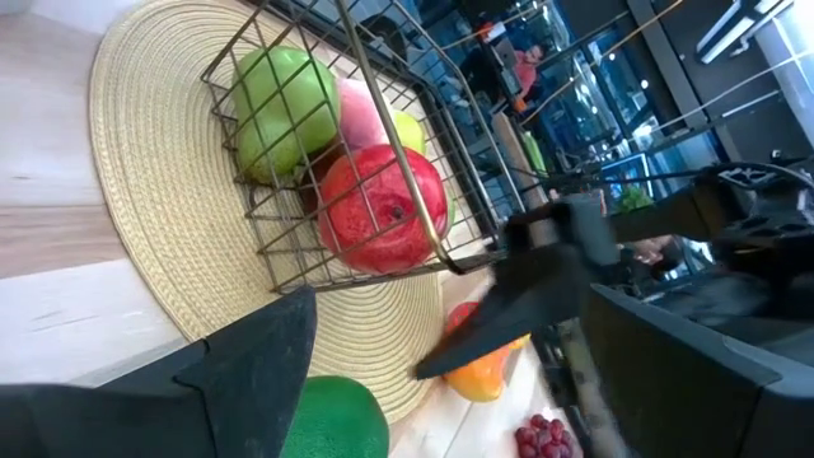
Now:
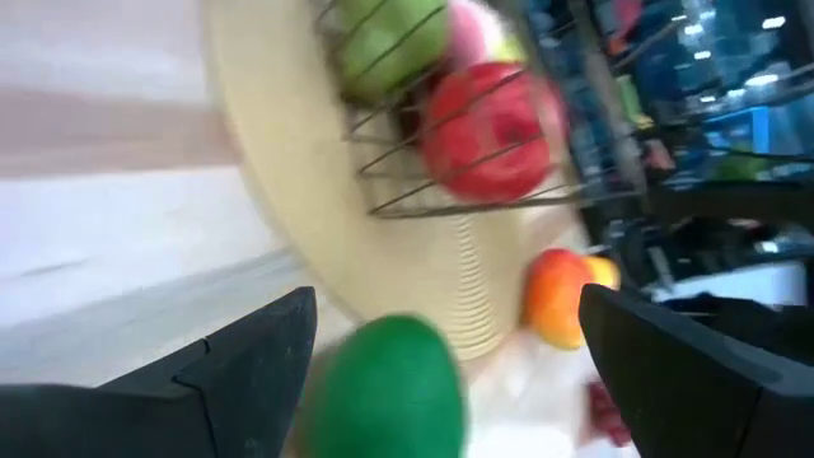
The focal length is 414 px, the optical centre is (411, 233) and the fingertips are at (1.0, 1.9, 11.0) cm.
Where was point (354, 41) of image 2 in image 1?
[249, 128]
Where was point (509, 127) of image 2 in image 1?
[393, 206]
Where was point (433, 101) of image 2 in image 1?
[326, 181]
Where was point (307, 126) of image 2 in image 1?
[201, 211]
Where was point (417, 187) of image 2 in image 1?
[322, 260]
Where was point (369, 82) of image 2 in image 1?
[265, 165]
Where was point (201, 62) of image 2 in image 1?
[87, 155]
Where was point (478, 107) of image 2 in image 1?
[367, 186]
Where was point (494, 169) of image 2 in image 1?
[385, 242]
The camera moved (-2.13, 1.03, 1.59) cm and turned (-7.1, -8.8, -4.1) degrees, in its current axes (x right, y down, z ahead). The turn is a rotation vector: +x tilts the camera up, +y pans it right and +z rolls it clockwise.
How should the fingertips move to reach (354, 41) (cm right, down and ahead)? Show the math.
Match in image 1: (249, 128)
Lens distortion: small
Corrected for the turn = (249, 128) rotated by (7.1, 8.8, 4.1) degrees = (323, 68)
Disparity in x = 323 - 354 = -31 px
Pixels from centre = 323 - 411 = -88 px
Depth = (focal length · move right - pixels from centre · move ahead) / disparity = (414 · (-2.13) - (-88) · 1.59) / (-31) = (-881.82 - (-139.92)) / (-31) = -741.9 / (-31) = 23.9 cm
Right of the camera = (x - centre x) · depth / focal length = (354 - 411) · 23.9 / 414 = -3.3 cm
Down from the camera = (y - centre y) · depth / focal length = (41 - 233) · 23.9 / 414 = -11.1 cm
Offset = (right, down, depth) - fingertips = (-3.3, -11.1, 23.9) - (1.0, 1.9, 11.0) = (-4.3, -13.0, 12.9) cm
Is that point where the fingertips would close? no
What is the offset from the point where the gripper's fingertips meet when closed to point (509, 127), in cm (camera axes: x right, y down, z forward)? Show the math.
Match in image 1: (393, 206)
Lens distortion: small
Corrected for the turn = (393, 206) rotated by (7.1, 8.8, 4.1) degrees = (461, 154)
Disparity in x = 461 - 509 = -48 px
Pixels from centre = 461 - 411 = 50 px
Depth = (focal length · move right - pixels from centre · move ahead) / disparity = (414 · (-2.13) - 50 · 1.59) / (-48) = (-881.82 - 79.5) / (-48) = -961.32 / (-48) = 20.0 cm
Right of the camera = (x - centre x) · depth / focal length = (509 - 411) · 20.0 / 414 = 4.7 cm
Down from the camera = (y - centre y) · depth / focal length = (127 - 233) · 20.0 / 414 = -5.1 cm
Offset = (right, down, depth) - fingertips = (4.7, -5.1, 20.0) - (1.0, 1.9, 11.0) = (3.7, -7.0, 9.0) cm
Is that point where the fingertips would close? no
